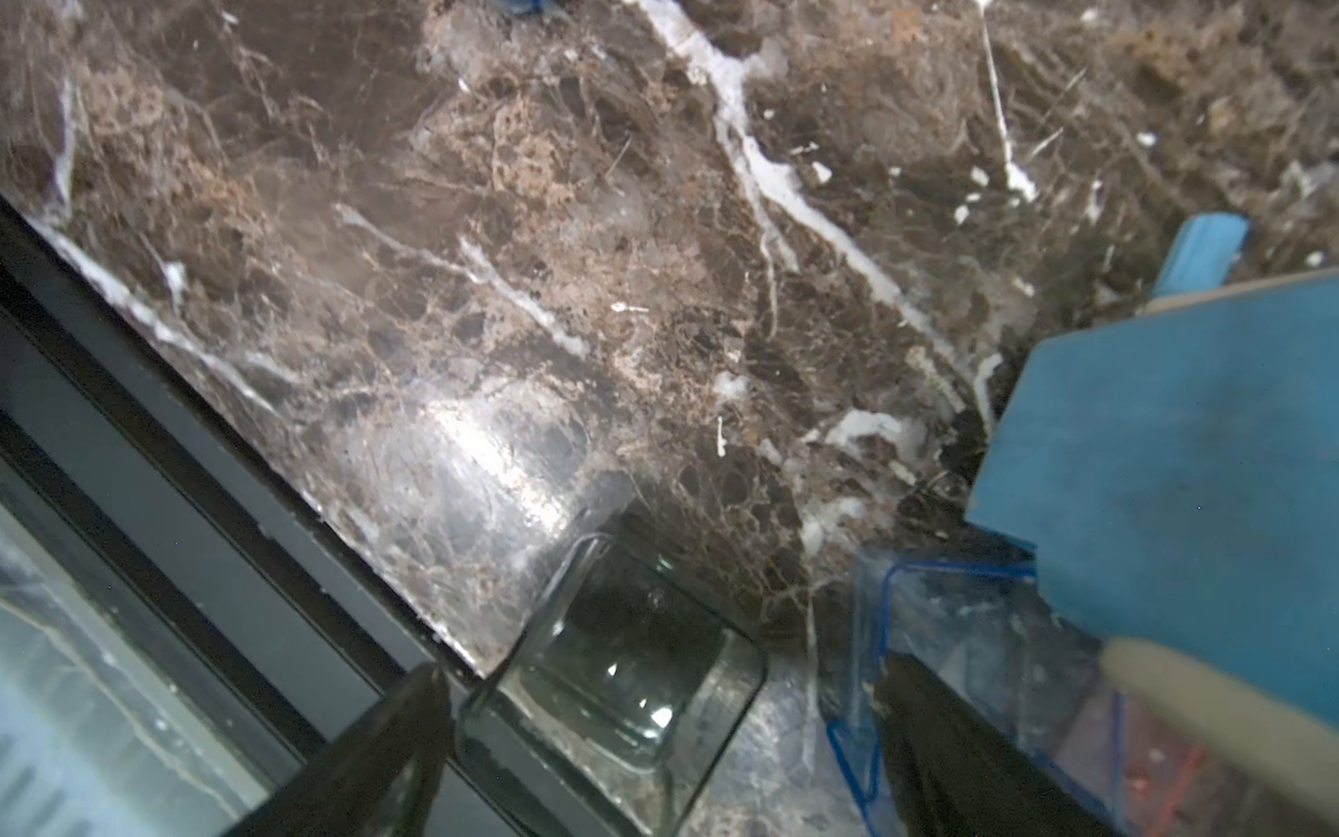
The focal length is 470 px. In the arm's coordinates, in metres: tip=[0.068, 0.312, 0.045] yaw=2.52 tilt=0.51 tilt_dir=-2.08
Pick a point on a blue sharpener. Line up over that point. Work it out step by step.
Blue sharpener: pixel (1174, 464)
Going straight down, the gripper lands at: (677, 619)
Gap right in the image ≈ 0.082 m
Gap up in the image ≈ 0.043 m
Image right, in the arm's axes = (cos(yaw), sin(yaw)) = (cos(2.52), sin(2.52)) = (-0.813, 0.582)
Image up, in the arm's axes = (-sin(yaw), cos(yaw)) = (-0.582, -0.813)
Move = gap right × image right + gap up × image up = 0.082 × (-0.813, 0.582) + 0.043 × (-0.582, -0.813) = (-0.092, 0.013) m
New position = tip + move = (0.068, 0.312) + (-0.092, 0.013) = (-0.024, 0.325) m
Distance to move = √((-0.092)² + 0.013²) = 0.093 m
Lined up before moving (within 0.02 m)? 0.093 ≥ 0.02, so no
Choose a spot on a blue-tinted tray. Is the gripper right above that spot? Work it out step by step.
Blue-tinted tray: pixel (963, 637)
Going straight down, the gripper lands at: (677, 619)
Gap right in the image ≈ 0.077 m
Gap up in the image ≈ -0.003 m
Image right, in the arm's axes = (cos(yaw), sin(yaw)) = (cos(2.52), sin(2.52)) = (-0.813, 0.582)
Image up, in the arm's axes = (-sin(yaw), cos(yaw)) = (-0.582, -0.813)
Move = gap right × image right + gap up × image up = 0.077 × (-0.813, 0.582) + (-0.003) × (-0.582, -0.813) = (-0.061, 0.047) m
New position = tip + move = (0.068, 0.312) + (-0.061, 0.047) = (0.007, 0.359) m
Distance to move = √((-0.061)² + 0.047²) = 0.077 m
Lined up (within 0.02 m)? 0.077 ≥ 0.02, so no
